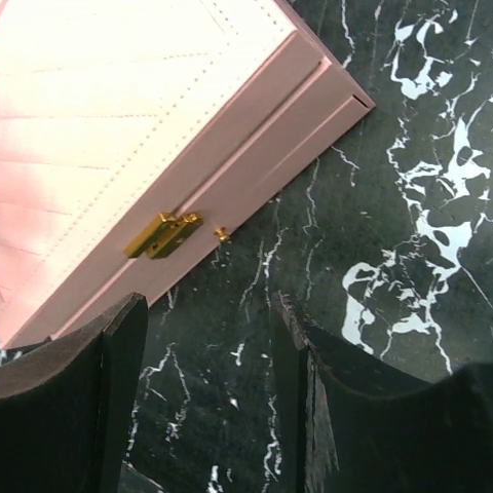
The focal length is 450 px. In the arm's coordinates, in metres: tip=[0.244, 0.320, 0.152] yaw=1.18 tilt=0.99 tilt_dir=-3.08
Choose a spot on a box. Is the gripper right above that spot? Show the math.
Box: at (129, 115)
Going straight down, the gripper lands at: (340, 276)
Offset right in the image: about -0.058 m
Offset up in the image: about 0.078 m
Image right, in the arm's axes = (cos(yaw), sin(yaw)) = (cos(1.18), sin(1.18)) = (0.381, 0.925)
Image up, in the arm's axes = (-sin(yaw), cos(yaw)) = (-0.925, 0.381)
Move = offset right * image right + offset up * image up = -0.058 * (0.381, 0.925) + 0.078 * (-0.925, 0.381) = (-0.094, -0.024) m
Target = tip + move = (0.244, 0.320) + (-0.094, -0.024) = (0.150, 0.296) m
Distance to move = sqrt((-0.094)^2 + (-0.024)^2) = 0.097 m
Lined up (within 0.02 m)? 0.097 >= 0.02, so no
